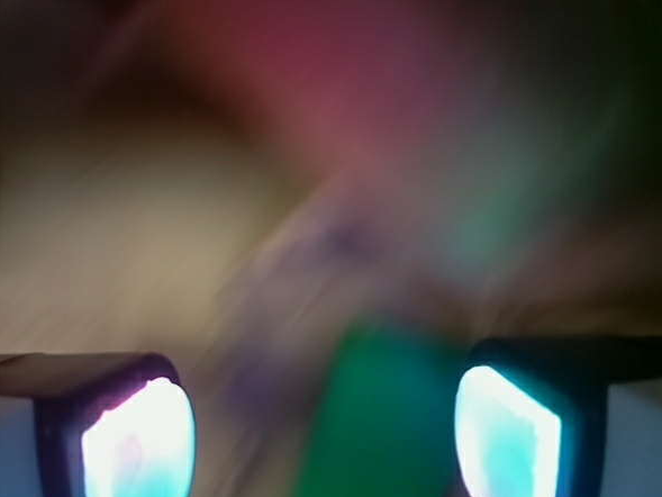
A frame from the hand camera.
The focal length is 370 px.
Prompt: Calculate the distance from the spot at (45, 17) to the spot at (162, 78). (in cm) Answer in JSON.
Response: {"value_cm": 4.2}

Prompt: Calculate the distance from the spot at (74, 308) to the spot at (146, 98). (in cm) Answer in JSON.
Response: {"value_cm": 6.1}

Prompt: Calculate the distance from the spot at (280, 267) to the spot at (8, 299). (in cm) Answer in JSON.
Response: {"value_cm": 7.6}

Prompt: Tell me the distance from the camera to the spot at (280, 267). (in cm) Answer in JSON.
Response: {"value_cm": 9.9}

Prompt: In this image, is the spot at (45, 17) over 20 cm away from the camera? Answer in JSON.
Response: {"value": false}

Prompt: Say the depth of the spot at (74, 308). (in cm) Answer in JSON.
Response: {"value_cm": 9.3}

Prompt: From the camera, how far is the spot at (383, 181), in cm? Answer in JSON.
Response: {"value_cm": 10.3}

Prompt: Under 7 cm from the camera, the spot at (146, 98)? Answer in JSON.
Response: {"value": false}

